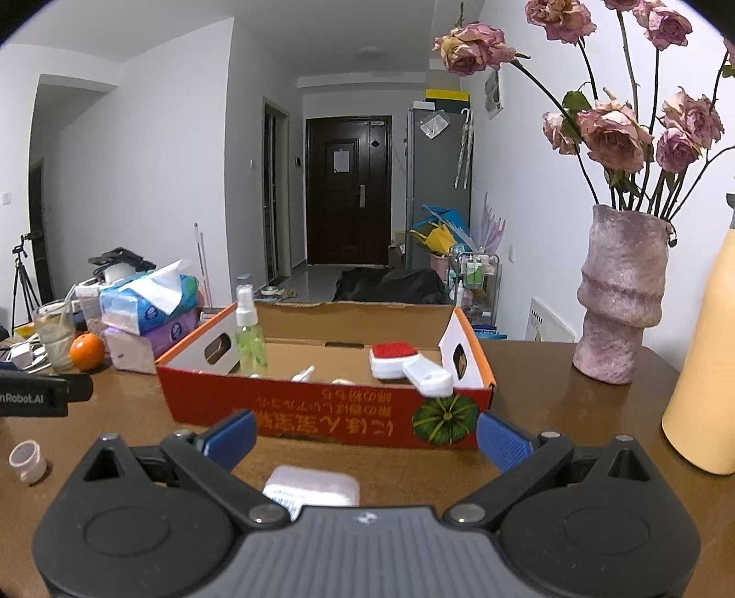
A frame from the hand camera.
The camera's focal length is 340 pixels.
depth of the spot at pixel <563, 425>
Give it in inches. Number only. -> 12.9
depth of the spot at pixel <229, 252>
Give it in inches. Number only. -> 103.6
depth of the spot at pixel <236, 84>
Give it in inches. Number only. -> 87.0
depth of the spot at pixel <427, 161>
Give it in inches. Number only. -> 103.7
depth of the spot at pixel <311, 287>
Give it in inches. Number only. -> 143.8
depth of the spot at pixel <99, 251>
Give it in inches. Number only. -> 103.8
